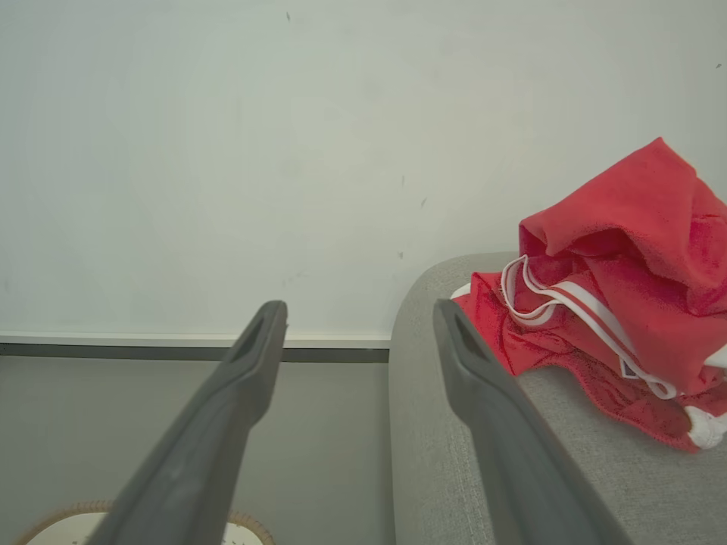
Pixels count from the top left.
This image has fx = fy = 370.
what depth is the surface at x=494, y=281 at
About 30.4 centimeters
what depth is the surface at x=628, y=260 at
About 20.3 centimeters
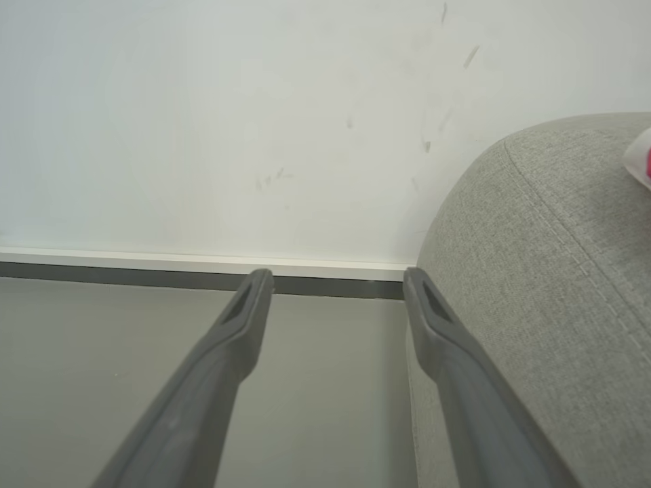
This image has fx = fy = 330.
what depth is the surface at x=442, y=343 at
About 7.5 centimeters
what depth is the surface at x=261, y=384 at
About 40.5 centimeters
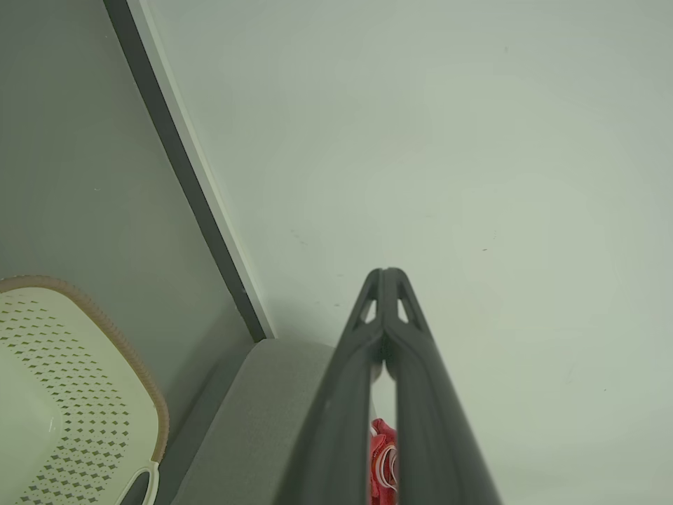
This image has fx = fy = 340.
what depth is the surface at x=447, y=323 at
About 76.2 centimeters
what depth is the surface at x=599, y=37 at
About 43.7 centimeters
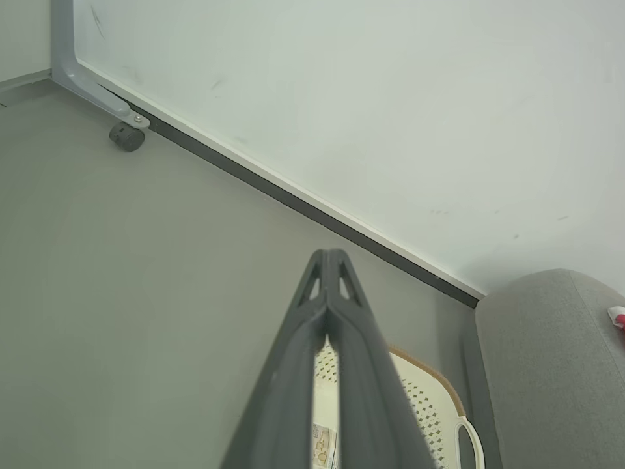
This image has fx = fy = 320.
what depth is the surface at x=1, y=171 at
About 52.3 centimeters
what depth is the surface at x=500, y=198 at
About 69.1 centimeters
